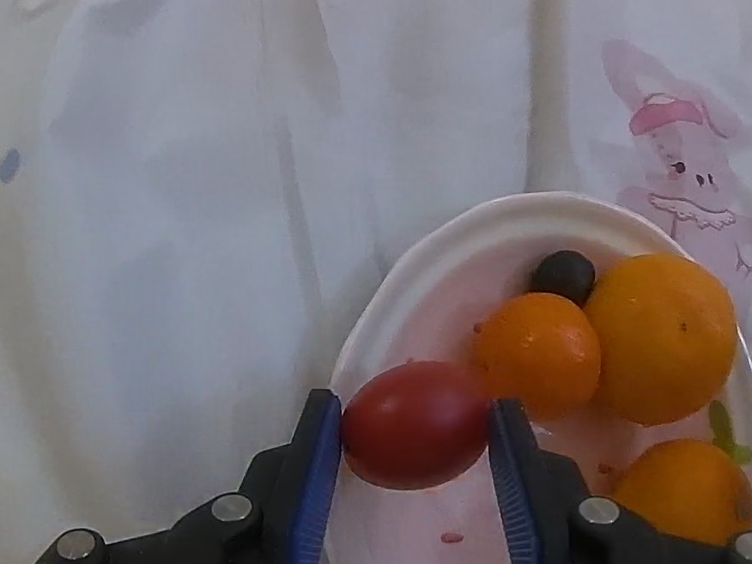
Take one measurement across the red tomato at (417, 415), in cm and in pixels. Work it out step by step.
Physical span ≈ 3.0 cm
Edges: (417, 360), (417, 489)
Apparent span = 489 − 360 = 129 px
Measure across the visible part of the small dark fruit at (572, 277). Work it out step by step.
Physical span ≈ 2.2 cm
Edges: (536, 266), (594, 284)
Apparent span = √((594 − 536)² + (284 − 266)²) = 61 px
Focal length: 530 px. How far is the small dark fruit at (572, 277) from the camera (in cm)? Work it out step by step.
Distance from the camera = focal length × physical span ÷ apparent span = 530 × 2.2 ÷ 61 = 19.1 cm
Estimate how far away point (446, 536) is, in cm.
16.6
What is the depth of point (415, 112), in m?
0.19
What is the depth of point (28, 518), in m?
0.11
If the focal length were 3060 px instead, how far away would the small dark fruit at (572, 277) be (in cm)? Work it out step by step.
Distance from the camera = focal length × physical span ÷ apparent span = 3060 × 2.2 ÷ 61 = 110.4 cm
